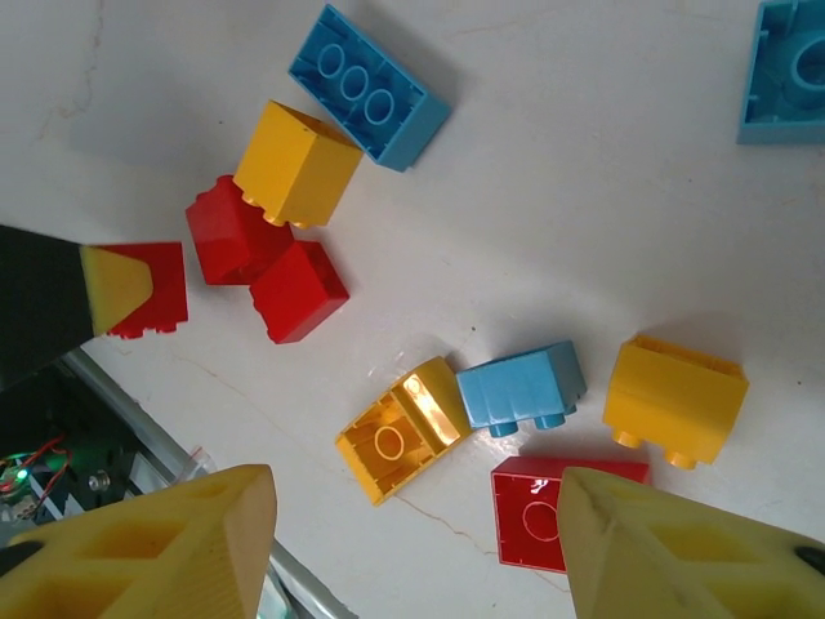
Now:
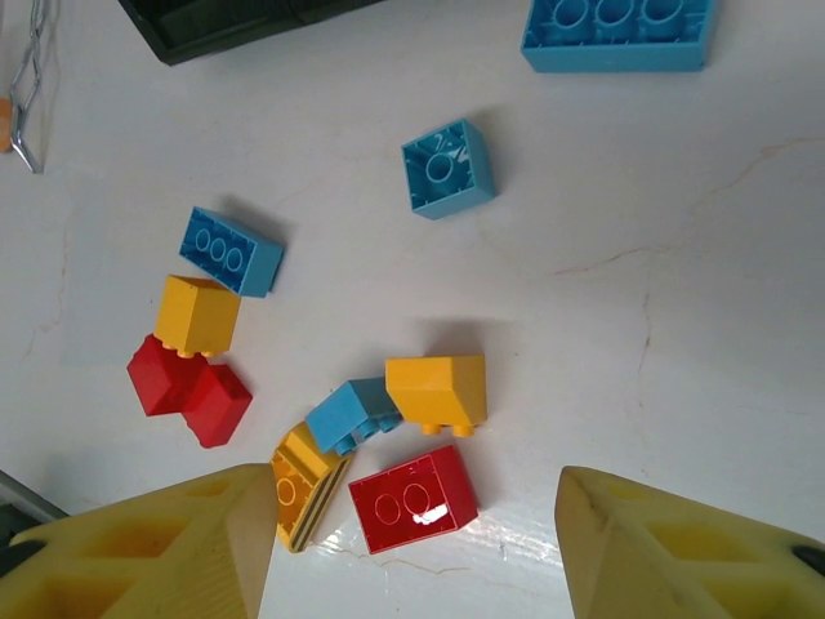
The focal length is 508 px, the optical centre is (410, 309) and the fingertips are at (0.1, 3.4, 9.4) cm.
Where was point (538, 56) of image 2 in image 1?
out of view
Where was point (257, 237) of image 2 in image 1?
[418, 83]
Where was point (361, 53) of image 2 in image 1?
out of view
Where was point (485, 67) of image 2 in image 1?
out of view
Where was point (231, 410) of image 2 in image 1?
[318, 306]
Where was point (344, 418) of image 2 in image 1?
[523, 401]
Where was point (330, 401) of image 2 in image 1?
[504, 369]
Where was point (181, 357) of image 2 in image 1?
[267, 222]
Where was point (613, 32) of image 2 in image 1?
out of view
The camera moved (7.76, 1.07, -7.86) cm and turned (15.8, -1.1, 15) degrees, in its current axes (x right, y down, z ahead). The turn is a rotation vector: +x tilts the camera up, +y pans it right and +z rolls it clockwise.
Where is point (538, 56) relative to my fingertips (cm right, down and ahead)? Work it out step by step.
Match in image 1: out of view, so can't triangulate
Depth by eye ≈ 19.8 cm
Right of the camera = (x − centre x) × depth / focal length = (538 − 410) × 19.8 / 508 = 5.0 cm
Down from the camera = (y − centre y) × depth / focal length = (56 − 309) × 19.8 / 508 = -9.9 cm
Offset = (right, down, depth) − fingertips = (5.0, -9.9, 19.8) − (0.1, 3.4, 9.4) = (4.9, -13.3, 10.4) cm
Would closing now pinch that exact spot? no
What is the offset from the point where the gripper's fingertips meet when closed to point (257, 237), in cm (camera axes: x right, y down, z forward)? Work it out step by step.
Match in image 1: (418, 83)
Lens distortion: small
With the camera's turn undone = (418, 83) rotated by (-15.8, 1.1, -15) degrees = (390, 238)
Parallax in x = 390 − 257 = 133 px
Pixels from centre = 390 − 410 = -20 px
Depth = (focal length × move right − pixels from centre × move ahead) / parallax = (508 × 7.76 − (-20) × (-7.86)) / 133 = (3942.08 − 157.2) / 133 = 3784.88 / 133 = 28.5 cm
Right of the camera = (x − centre x) × depth / focal length = (257 − 410) × 28.5 / 508 = -8.6 cm
Down from the camera = (y − centre y) × depth / focal length = (237 − 309) × 28.5 / 508 = -4.0 cm
Offset = (right, down, depth) − fingertips = (-8.6, -4.0, 28.5) − (0.1, 3.4, 9.4) = (-8.7, -7.4, 19.1) cm
Would closing now pinch that exact spot? no
